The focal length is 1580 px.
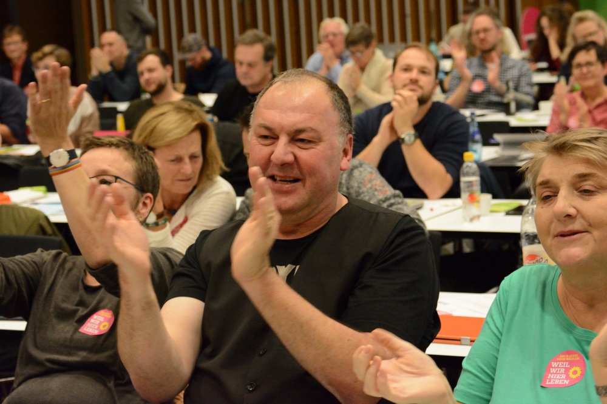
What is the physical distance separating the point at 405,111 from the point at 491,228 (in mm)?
1607

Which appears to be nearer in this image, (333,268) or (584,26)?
(333,268)

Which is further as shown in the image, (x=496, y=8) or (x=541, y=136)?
(x=496, y=8)

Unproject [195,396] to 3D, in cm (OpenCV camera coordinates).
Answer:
(-25, 45, 368)

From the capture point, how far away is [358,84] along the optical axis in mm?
13842

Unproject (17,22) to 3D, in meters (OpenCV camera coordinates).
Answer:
(-4.30, -2.70, 23.82)

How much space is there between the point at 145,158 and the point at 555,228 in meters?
1.83

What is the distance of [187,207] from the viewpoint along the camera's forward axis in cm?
652

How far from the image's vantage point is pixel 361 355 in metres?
2.68

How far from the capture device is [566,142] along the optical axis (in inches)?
133

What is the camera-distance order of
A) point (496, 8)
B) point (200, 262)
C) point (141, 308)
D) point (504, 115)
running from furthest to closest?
point (496, 8) → point (504, 115) → point (200, 262) → point (141, 308)

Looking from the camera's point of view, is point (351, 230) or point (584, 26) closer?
point (351, 230)

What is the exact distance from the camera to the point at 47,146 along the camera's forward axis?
4.60 metres

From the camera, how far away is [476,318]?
187 inches

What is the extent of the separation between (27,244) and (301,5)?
62.8ft

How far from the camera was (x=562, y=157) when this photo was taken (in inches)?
134

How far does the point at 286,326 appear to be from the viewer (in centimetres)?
315

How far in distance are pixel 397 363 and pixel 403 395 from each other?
0.13m

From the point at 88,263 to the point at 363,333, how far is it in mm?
1117

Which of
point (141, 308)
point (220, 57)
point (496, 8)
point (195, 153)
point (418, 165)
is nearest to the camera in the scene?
point (141, 308)

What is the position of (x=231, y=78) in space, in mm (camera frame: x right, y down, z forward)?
(-837, -1438, 18411)

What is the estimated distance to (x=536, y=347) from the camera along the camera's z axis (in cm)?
333

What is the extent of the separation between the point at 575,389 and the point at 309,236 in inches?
32.6
